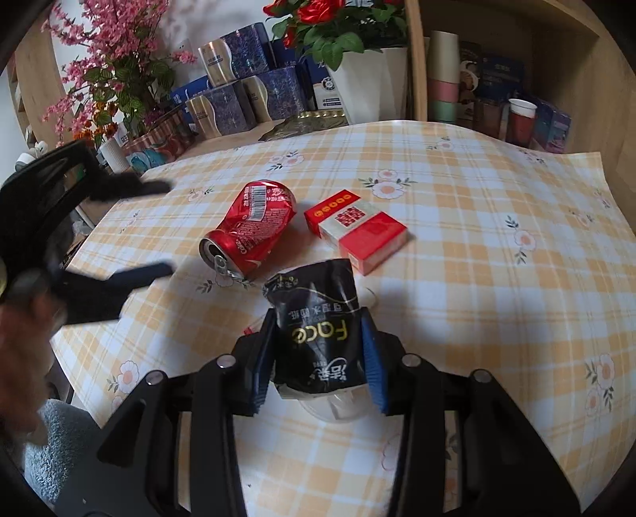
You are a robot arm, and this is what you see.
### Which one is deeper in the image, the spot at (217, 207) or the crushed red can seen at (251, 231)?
spot at (217, 207)

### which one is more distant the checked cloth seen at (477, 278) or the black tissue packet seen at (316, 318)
checked cloth

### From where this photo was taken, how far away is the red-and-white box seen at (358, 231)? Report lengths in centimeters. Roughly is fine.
21

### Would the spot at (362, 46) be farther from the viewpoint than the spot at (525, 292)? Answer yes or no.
Yes

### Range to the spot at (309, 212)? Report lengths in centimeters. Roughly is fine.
24

